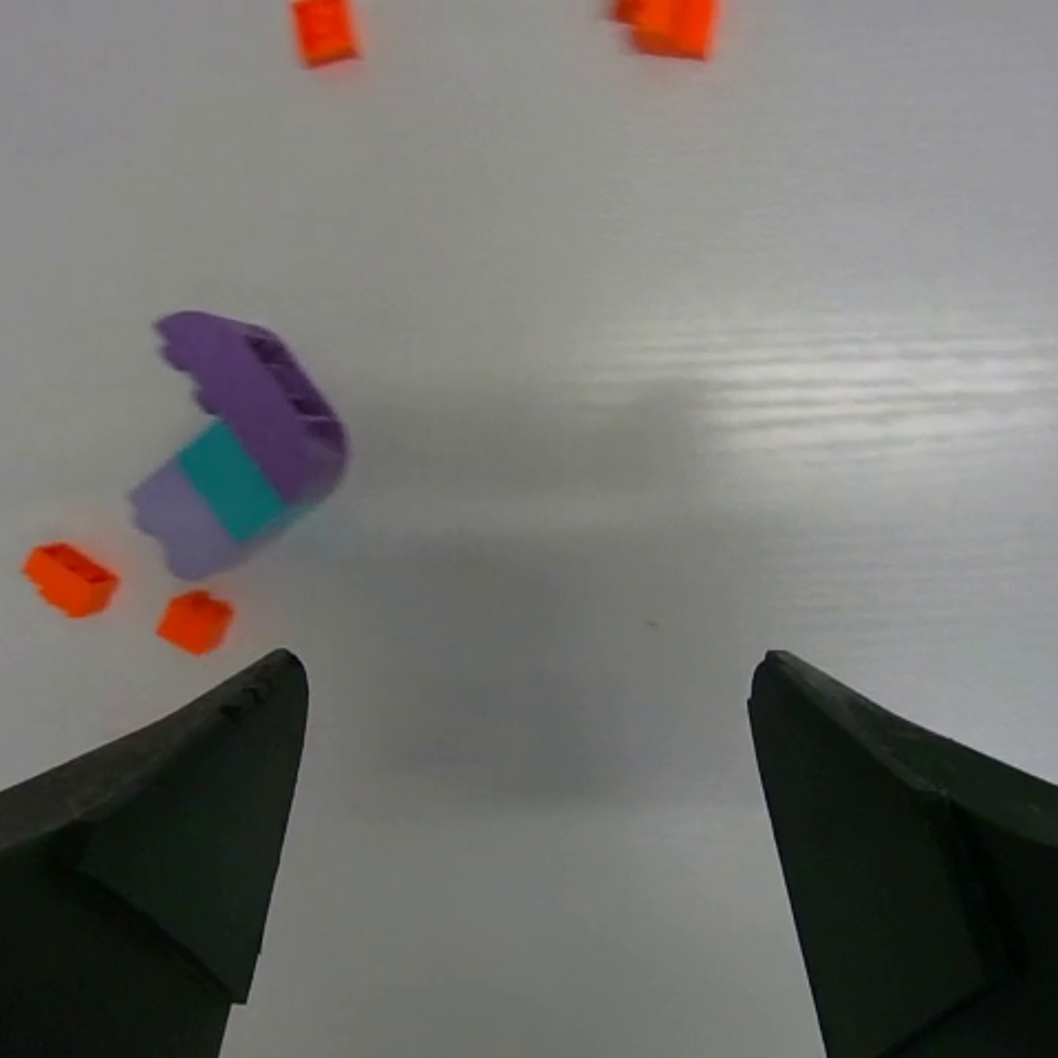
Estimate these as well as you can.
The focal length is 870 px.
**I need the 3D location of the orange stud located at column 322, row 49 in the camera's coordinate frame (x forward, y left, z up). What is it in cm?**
(24.9, 6.2, 14.1)

